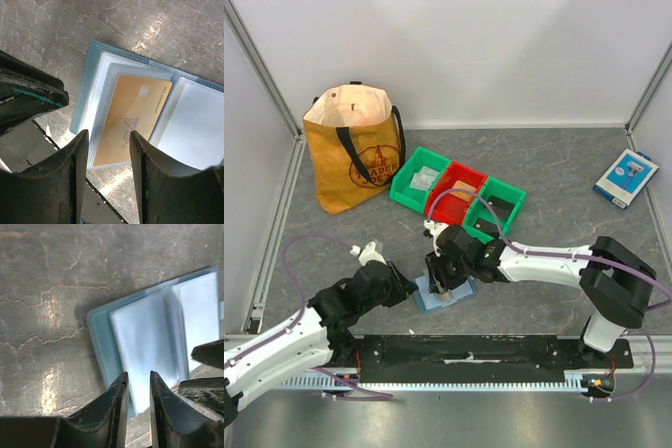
Prompt: Work out how far left or right the card holder at 100,343 is from the claw. Answer in mm.
Response: 30mm to the left

Prompt: Would a 80mm advance of the TCP along its approach vector fall short of the card holder at 100,343?
Response: No

